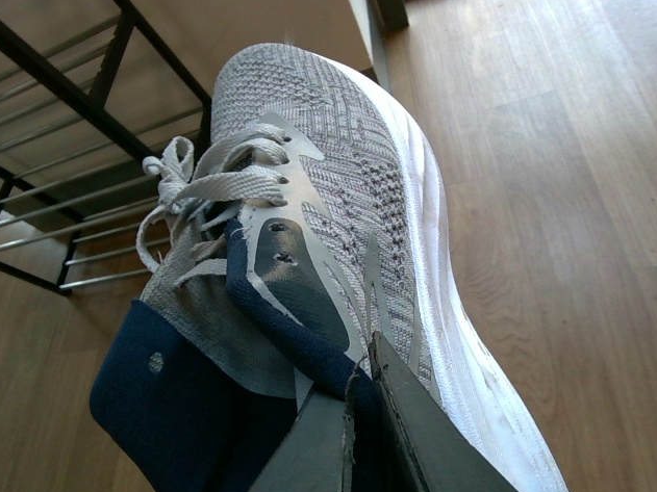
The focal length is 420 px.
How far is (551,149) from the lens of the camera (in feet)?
2.11

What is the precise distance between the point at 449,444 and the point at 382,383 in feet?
0.06

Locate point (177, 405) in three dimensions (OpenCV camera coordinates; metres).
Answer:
(-0.040, 0.043, 0.109)

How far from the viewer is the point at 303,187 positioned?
0.407 feet

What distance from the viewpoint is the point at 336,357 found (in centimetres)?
7.7

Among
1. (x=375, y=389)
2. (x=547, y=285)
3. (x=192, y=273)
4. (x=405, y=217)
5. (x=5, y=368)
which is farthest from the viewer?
(x=5, y=368)

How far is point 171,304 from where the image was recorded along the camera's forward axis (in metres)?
0.12

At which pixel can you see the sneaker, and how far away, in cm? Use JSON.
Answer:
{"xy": [337, 175], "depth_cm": 13.7}

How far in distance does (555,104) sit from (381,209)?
681 mm

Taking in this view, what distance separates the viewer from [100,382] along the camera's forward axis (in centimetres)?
11.0

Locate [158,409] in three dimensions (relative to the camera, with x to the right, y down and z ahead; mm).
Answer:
(-45, 43, 108)

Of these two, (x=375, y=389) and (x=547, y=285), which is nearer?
(x=375, y=389)

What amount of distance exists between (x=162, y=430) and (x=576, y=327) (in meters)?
0.55

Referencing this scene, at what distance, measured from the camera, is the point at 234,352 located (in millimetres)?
110

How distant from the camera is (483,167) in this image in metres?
0.67

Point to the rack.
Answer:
[77, 93]

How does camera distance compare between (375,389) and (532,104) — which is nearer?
(375,389)

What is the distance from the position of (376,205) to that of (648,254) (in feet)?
1.83

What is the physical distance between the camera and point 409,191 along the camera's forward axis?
5.84 inches
